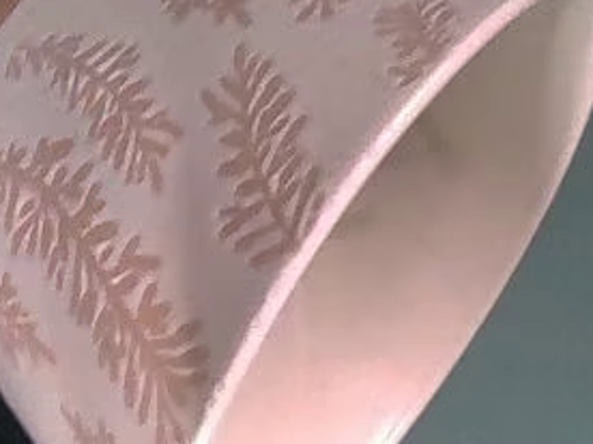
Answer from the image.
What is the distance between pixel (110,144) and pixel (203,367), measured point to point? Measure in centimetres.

about 3.3 centimetres

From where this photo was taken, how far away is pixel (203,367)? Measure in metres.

about 0.096 metres

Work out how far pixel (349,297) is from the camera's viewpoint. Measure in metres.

about 0.212 metres

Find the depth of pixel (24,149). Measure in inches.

about 4.8 inches

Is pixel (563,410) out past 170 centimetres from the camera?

no

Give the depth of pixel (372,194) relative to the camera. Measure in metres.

about 0.212 metres

